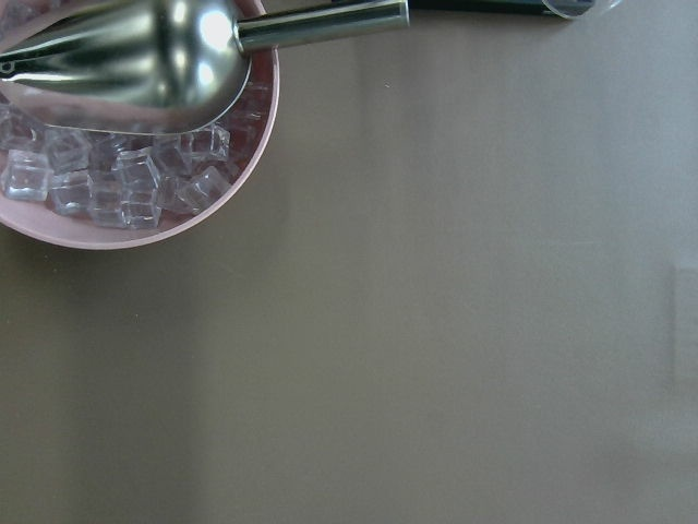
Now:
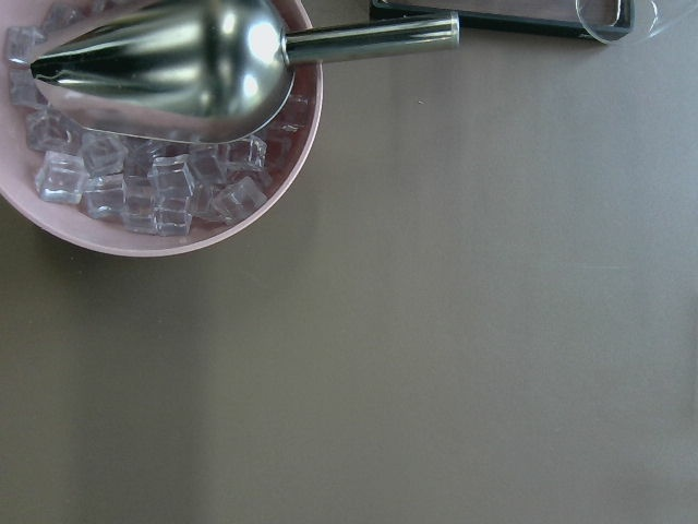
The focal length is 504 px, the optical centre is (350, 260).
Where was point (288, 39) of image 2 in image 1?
[240, 26]
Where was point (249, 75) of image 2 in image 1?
[203, 64]
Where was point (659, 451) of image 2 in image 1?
[640, 422]
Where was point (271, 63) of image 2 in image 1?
[224, 51]
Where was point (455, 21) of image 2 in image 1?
[403, 0]
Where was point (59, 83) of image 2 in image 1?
[17, 81]
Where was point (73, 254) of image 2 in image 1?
[47, 253]
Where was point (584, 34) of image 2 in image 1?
[546, 10]
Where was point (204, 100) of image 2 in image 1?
[161, 91]
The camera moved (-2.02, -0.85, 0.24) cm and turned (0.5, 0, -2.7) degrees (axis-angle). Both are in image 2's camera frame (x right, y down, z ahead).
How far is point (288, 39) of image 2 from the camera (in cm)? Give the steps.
Same point in image 1: (240, 26)
Lens distortion: small
Corrected for the turn = (240, 26) rotated by (-0.5, 0, 2.7) degrees = (251, 26)
Parallax in x = 251 - 288 = -37 px
Pixels from centre = 251 - 350 = -99 px
Depth = (focal length * move right - pixels from centre * move ahead) / parallax = (504 * (-2.02) - (-99) * 0.24) / (-37) = (-1018.08 - (-23.76)) / (-37) = -994.32 / (-37) = 26.9 cm
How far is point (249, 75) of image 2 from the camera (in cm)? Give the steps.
Same point in image 1: (203, 64)
Lens distortion: small
Corrected for the turn = (203, 64) rotated by (-0.5, 0, 2.7) degrees = (213, 62)
Parallax in x = 213 - 249 = -36 px
Pixels from centre = 213 - 350 = -137 px
Depth = (focal length * move right - pixels from centre * move ahead) / parallax = (504 * (-2.02) - (-137) * 0.24) / (-36) = (-1018.08 - (-32.88)) / (-36) = -985.2 / (-36) = 27.4 cm
